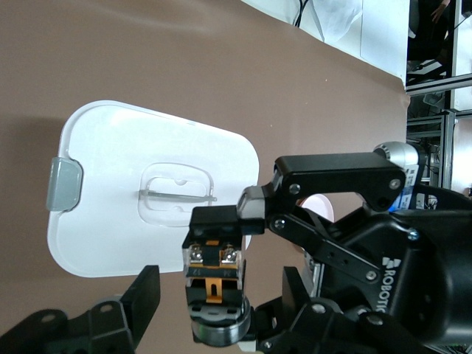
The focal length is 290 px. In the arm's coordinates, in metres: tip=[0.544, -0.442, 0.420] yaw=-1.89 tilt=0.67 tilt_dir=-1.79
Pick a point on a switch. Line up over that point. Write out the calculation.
Switch: at (216, 273)
Spot straight below the gripper: (220, 288)
Gap right in the image: about -0.011 m
Gap up in the image: about 0.015 m
Image right, in the arm's axes = (cos(yaw), sin(yaw)) = (cos(-1.89), sin(-1.89)) = (-0.314, -0.949)
Image up, in the arm's axes = (-sin(yaw), cos(yaw)) = (0.949, -0.314)
Move = gap right * image right + gap up * image up = -0.011 * (-0.314, -0.949) + 0.015 * (0.949, -0.314) = (0.018, 0.006) m
New position = tip + move = (0.544, -0.442) + (0.018, 0.006) = (0.562, -0.436) m
Distance to move = sqrt(0.018^2 + 0.006^2) = 0.019 m
Lined up to begin with (within 0.02 m)? 0.019 < 0.02, so yes
